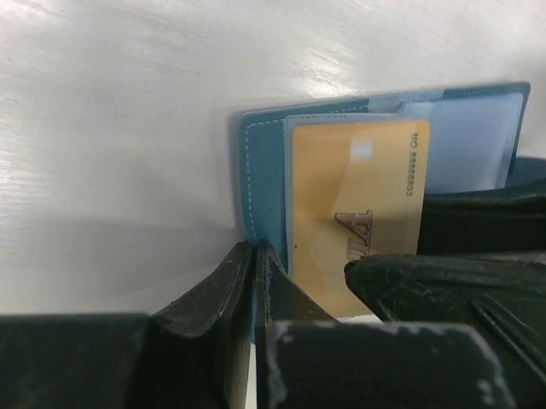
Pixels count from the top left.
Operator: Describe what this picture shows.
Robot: A black gripper is at a blue stitched card holder with a gold card in a clear sleeve, lying on a shiny light grey surface.
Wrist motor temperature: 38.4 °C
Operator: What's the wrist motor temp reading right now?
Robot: The wrist motor temperature reads 38.4 °C.
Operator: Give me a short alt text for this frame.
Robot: Gripper at a blue card holder
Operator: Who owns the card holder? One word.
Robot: Unknown
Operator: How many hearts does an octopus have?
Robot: Three hearts
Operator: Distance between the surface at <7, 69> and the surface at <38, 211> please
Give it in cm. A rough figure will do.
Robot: distance from the surface at <7, 69> to the surface at <38, 211> is roughly 4cm
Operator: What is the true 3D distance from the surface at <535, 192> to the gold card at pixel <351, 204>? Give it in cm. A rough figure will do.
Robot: The direct distance between the surface at <535, 192> and the gold card at pixel <351, 204> works out to 8cm.
